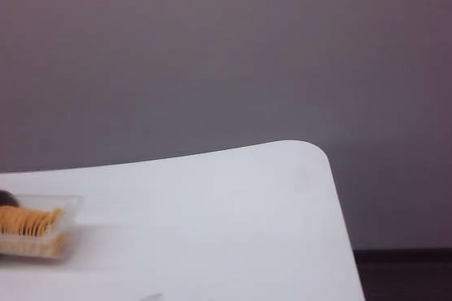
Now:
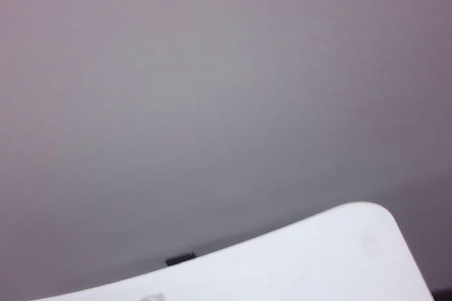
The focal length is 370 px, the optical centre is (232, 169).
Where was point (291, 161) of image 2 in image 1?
[238, 96]
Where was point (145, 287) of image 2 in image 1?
[56, 183]
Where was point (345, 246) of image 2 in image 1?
[276, 177]
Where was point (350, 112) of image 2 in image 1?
[308, 58]
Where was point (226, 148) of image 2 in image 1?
[174, 64]
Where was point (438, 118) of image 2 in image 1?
[386, 85]
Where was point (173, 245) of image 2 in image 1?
[95, 157]
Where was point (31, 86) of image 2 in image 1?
out of view
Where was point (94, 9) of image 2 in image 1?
out of view
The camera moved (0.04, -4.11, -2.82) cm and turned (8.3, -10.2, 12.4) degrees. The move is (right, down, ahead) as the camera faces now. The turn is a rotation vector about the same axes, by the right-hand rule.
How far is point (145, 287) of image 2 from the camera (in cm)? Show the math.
In image 1: (56, 183)
Lens distortion: small
Without the rotation = (56, 183) rotated by (-8.3, 10.2, -12.4) degrees = (140, 264)
Shift in y = 264 - 287 = -23 px
Pixels from centre = 264 - 169 = 95 px
Depth = (focal length * move down - pixels from centre * move ahead) / shift = (370 * (-4.11) - 95 * (-2.82)) / (-23) = (-1520.7 - (-267.9)) / (-23) = -1252.8 / (-23) = 54.5 cm
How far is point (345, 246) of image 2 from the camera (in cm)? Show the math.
In image 1: (276, 177)
Lens distortion: small
Without the rotation = (276, 177) rotated by (-8.3, 10.2, -12.4) degrees = (352, 215)
Shift in y = 215 - 246 = -31 px
Pixels from centre = 215 - 169 = 46 px
Depth = (focal length * move down - pixels from centre * move ahead) / shift = (370 * (-4.11) - 46 * (-2.82)) / (-31) = (-1520.7 - (-129.72)) / (-31) = -1390.98 / (-31) = 44.9 cm
